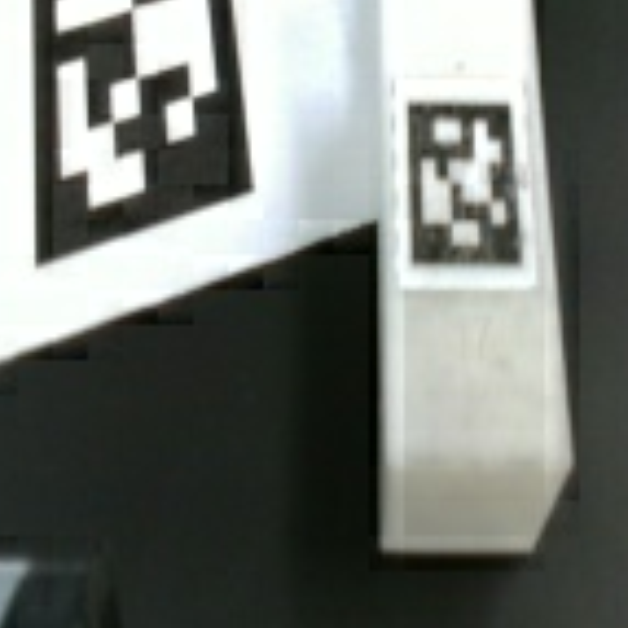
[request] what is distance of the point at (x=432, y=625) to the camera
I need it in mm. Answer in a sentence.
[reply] In this image, the depth of the point at (x=432, y=625) is roughly 131 millimetres.
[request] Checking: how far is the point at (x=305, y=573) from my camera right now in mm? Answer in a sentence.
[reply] The estimated depth of the point at (x=305, y=573) from the camera is 135 millimetres.
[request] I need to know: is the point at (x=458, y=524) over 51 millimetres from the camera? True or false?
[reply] true
